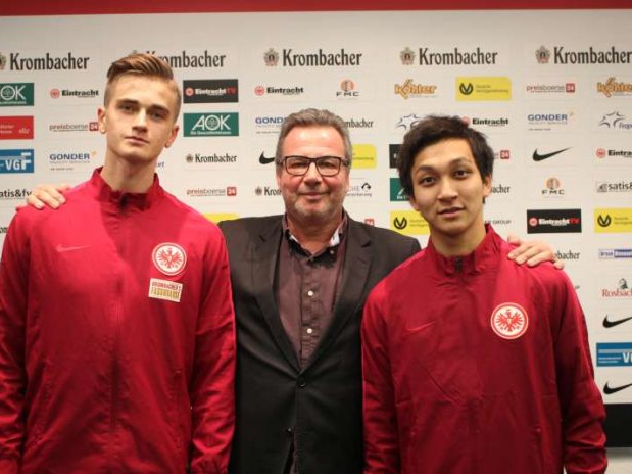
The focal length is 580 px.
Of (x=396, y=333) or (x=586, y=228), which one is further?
(x=586, y=228)

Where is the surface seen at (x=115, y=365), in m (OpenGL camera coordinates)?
(-0.55, -0.35, -1.57)

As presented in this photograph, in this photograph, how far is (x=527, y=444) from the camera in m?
1.57

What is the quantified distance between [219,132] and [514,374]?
2042 millimetres

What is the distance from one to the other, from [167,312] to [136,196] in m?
0.36

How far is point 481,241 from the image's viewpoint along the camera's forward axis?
5.67 ft

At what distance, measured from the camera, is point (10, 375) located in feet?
5.28

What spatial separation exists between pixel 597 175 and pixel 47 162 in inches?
116

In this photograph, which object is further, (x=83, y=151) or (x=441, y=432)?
(x=83, y=151)

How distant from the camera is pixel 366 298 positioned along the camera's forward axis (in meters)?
1.88

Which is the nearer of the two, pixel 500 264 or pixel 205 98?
pixel 500 264

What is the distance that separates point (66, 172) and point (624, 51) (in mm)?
3075

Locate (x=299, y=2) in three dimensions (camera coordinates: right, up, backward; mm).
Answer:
(-88, 1260, -3101)

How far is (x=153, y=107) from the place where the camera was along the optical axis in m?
1.70

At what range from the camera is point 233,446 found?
71.8 inches

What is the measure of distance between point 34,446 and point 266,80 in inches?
84.1

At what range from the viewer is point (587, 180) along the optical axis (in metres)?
3.11

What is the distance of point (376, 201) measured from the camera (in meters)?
3.09

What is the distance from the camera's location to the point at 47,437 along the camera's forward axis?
156 centimetres

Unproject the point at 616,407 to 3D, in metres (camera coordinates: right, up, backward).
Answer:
(1.58, -0.89, -3.05)

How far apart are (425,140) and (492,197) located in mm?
1490
